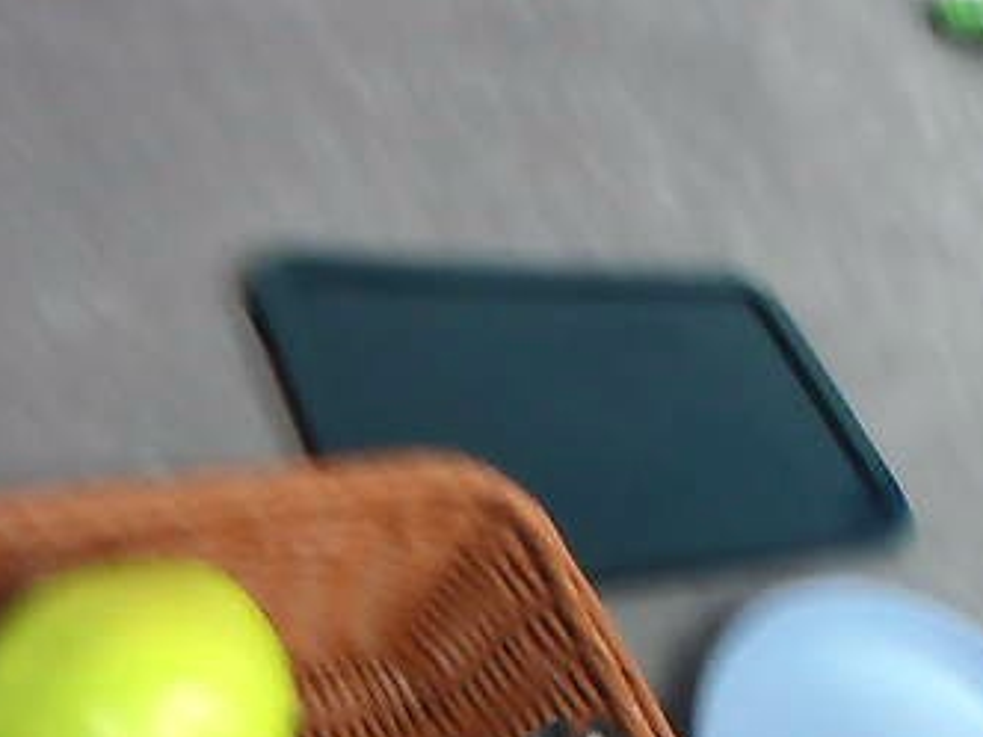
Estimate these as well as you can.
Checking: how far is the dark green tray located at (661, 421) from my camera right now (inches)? about 22.0 inches
